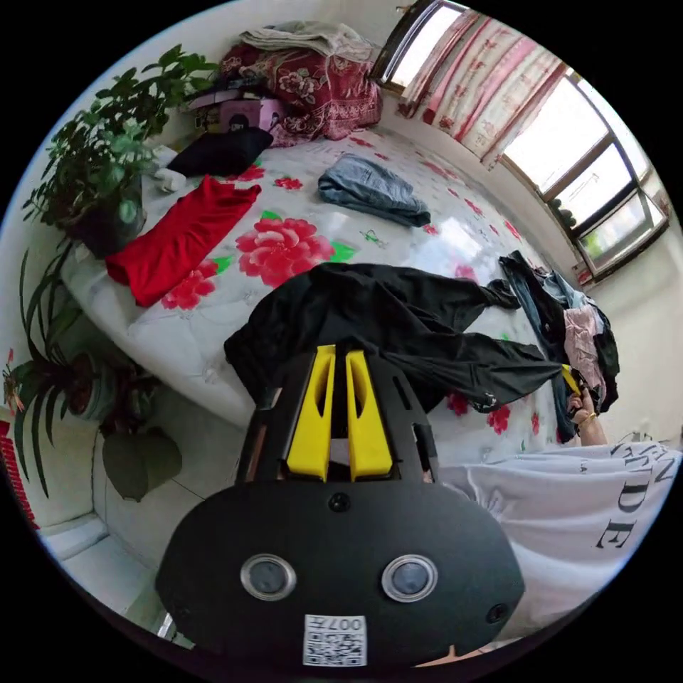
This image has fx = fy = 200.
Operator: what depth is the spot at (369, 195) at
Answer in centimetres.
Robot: 41.3
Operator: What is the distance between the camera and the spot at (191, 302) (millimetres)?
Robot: 255
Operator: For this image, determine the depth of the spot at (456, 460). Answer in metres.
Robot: 0.298
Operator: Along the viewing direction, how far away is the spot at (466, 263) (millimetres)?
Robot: 523
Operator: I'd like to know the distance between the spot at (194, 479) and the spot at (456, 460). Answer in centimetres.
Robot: 113.0
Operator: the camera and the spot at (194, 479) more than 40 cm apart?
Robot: Yes
